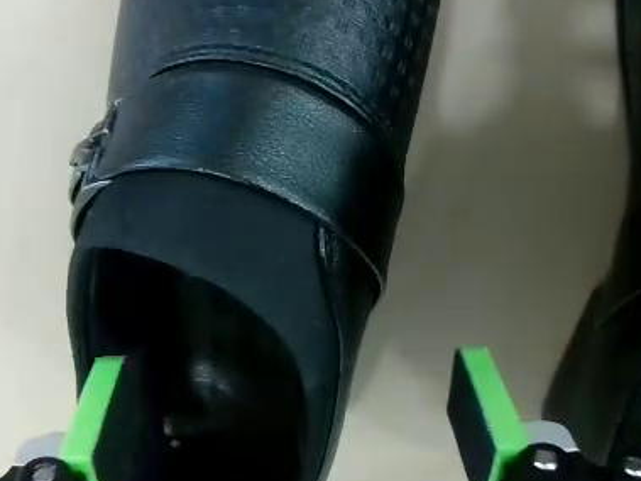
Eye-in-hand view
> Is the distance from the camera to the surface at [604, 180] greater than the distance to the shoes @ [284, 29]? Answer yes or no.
yes
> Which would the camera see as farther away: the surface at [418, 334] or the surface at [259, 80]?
the surface at [418, 334]
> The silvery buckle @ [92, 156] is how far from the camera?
5 inches
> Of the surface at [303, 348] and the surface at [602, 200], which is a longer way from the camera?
the surface at [602, 200]
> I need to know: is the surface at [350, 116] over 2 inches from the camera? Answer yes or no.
yes
